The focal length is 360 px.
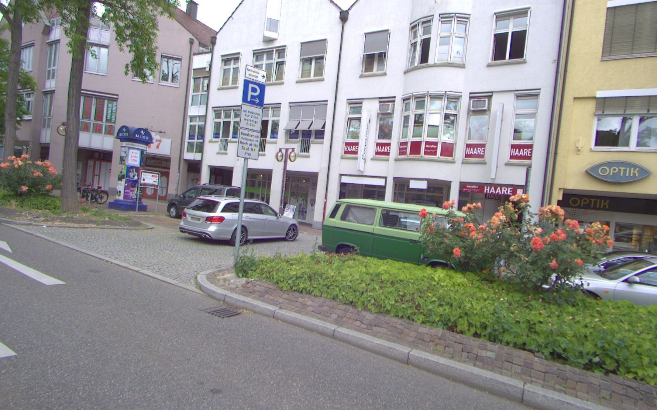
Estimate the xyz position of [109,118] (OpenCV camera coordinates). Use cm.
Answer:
(-1627, -619, 2715)

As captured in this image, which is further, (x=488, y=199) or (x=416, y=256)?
(x=488, y=199)

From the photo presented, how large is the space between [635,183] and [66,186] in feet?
66.3

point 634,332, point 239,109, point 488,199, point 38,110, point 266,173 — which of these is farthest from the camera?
point 38,110

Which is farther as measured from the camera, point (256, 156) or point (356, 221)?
point (356, 221)

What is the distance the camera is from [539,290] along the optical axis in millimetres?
5345

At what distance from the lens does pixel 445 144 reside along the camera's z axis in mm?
16750

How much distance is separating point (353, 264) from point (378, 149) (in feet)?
41.2

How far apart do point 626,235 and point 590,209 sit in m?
1.86

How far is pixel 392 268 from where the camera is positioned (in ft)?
20.8

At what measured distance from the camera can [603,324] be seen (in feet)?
13.8

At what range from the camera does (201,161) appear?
27342 mm

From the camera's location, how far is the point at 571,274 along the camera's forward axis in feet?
15.5

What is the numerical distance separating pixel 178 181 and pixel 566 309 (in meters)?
27.5

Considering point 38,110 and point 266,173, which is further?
point 38,110

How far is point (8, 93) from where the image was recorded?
18.6m

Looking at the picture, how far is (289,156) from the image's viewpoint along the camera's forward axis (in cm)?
1854

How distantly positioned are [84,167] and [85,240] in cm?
2517

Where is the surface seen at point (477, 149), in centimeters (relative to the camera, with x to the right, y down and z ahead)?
(669, -240, 1634)

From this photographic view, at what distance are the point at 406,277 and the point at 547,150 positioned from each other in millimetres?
12202

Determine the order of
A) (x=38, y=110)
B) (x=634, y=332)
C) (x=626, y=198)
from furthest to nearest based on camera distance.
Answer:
1. (x=38, y=110)
2. (x=626, y=198)
3. (x=634, y=332)

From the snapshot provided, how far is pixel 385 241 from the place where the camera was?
912 centimetres

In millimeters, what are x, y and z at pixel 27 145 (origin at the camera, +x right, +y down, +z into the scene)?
(-26321, -5025, 31943)
